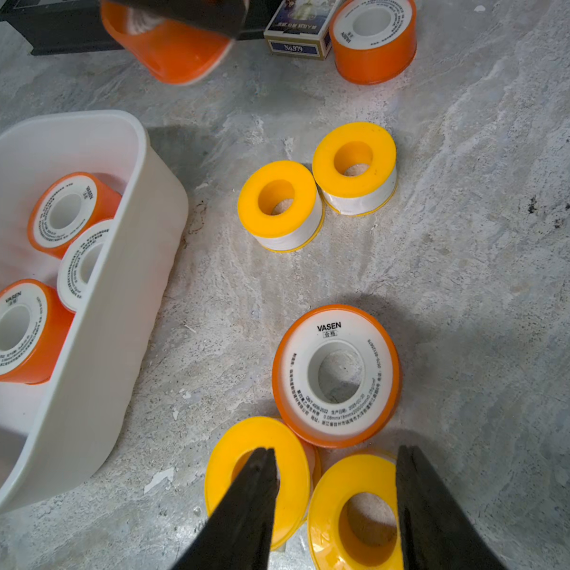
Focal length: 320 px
Q1. Looking at this image, if the gripper moves 4 cm forward, will the fingertips travel beyond the sixth orange spool @ column 335, row 375? (yes/no)
A1. no

Q2. To reach the white storage tray @ column 157, row 237, does the gripper need to move down or up in the image?
A2. up

Q3. Horizontally, does moving the gripper right lead toward the white storage tray @ column 157, row 237? (yes/no)
A3. no

